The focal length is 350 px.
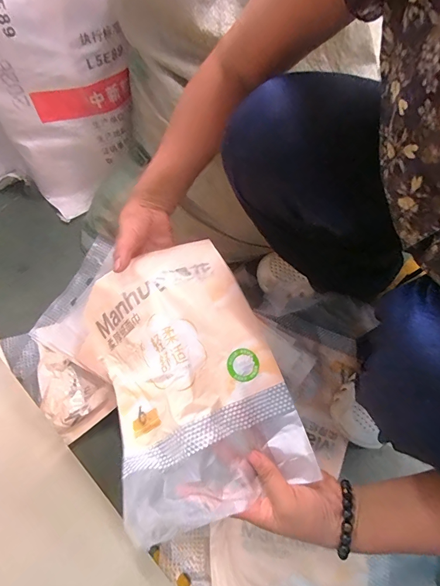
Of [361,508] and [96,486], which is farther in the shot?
[96,486]

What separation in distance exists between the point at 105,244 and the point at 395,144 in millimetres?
560

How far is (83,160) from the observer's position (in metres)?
0.710

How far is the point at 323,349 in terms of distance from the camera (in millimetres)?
624

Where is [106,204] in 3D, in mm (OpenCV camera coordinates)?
(-213, -166, 665)

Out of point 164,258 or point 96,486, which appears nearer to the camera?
point 164,258

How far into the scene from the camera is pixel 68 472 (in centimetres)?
54.5

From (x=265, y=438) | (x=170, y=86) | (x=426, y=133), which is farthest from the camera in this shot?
(x=170, y=86)

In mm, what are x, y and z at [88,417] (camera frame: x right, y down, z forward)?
(-213, 200, 569)

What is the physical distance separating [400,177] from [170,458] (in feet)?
1.159

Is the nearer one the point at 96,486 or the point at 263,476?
the point at 263,476

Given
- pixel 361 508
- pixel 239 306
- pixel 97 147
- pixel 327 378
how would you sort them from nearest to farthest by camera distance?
1. pixel 361 508
2. pixel 239 306
3. pixel 327 378
4. pixel 97 147

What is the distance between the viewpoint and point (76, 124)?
2.155ft

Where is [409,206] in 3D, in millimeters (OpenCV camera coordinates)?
(150, -68, 279)

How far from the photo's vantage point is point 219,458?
0.371 metres

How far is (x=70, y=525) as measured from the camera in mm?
498

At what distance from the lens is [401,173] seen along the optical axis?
27.3cm

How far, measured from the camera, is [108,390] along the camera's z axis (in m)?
0.579

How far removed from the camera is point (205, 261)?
0.463m

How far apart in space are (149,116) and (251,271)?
31.7cm

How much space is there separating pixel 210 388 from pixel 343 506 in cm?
17.6

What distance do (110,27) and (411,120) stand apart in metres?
0.559

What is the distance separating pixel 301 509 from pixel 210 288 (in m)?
0.250
